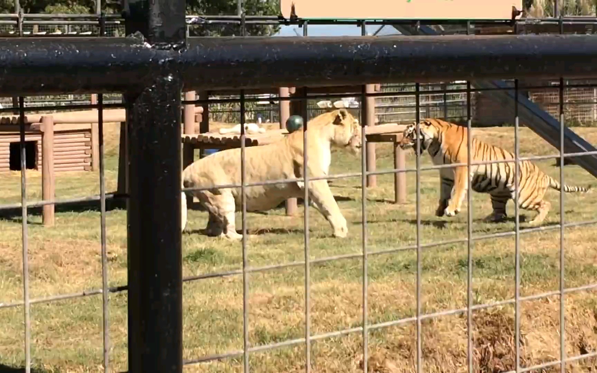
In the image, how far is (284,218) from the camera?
11062mm

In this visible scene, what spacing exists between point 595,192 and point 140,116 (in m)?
11.5

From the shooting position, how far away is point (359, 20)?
845cm

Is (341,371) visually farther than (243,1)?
No

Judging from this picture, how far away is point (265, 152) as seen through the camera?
980 cm

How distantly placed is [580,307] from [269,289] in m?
2.04

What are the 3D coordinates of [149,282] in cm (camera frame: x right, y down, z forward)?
(-27, 17, 181)

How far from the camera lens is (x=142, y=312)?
5.97 ft

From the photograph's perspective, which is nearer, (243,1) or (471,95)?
(471,95)

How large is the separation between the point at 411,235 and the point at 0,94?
7476 mm

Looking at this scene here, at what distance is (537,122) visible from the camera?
9633 mm

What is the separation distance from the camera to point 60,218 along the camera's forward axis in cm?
1068

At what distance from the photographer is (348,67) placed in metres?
1.96

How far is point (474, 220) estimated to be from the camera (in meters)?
10.5

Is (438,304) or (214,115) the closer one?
(438,304)

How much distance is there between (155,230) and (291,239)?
710 centimetres

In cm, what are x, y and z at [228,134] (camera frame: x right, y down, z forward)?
(-80, -60, 1159)

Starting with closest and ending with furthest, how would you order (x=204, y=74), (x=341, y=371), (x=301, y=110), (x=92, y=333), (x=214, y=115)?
1. (x=204, y=74)
2. (x=301, y=110)
3. (x=341, y=371)
4. (x=92, y=333)
5. (x=214, y=115)

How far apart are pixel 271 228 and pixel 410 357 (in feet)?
18.4

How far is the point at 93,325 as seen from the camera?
552cm

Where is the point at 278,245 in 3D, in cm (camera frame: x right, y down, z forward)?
(-16, 49, 841)

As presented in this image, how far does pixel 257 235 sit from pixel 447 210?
2.09 meters

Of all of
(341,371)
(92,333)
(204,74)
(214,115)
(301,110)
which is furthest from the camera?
(214,115)
